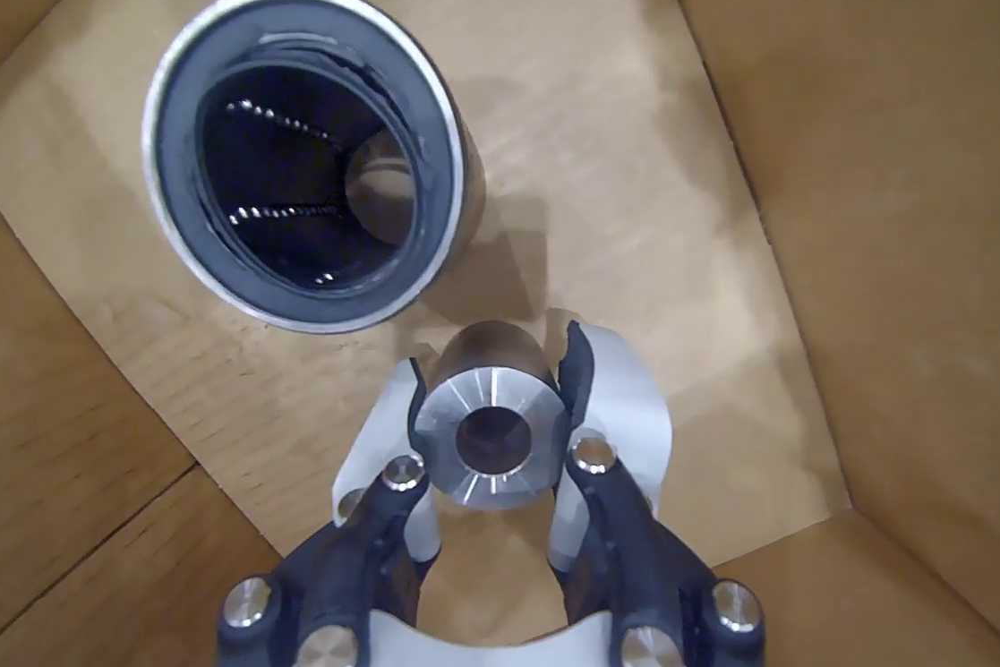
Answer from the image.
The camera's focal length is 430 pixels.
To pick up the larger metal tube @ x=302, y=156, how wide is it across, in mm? 51mm
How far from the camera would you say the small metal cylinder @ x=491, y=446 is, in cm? 10.2cm
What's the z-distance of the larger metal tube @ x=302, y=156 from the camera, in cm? 9.3cm
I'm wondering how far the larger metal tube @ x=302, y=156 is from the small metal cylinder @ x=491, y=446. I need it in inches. 3.1in
